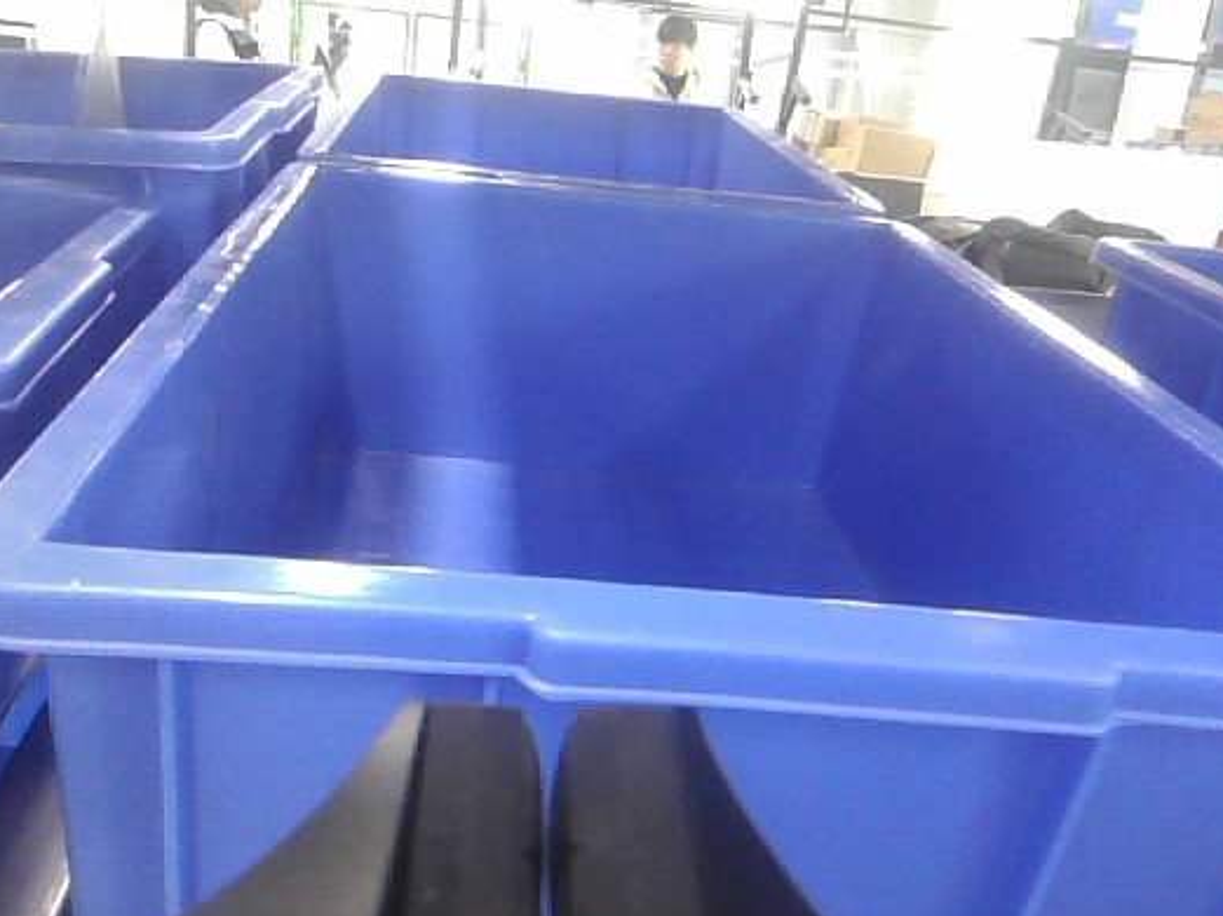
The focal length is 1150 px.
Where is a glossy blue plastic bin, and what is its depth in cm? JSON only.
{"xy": [411, 118], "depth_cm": 104.2}
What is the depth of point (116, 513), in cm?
28.7
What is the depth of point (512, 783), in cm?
10.3
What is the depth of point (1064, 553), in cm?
44.1
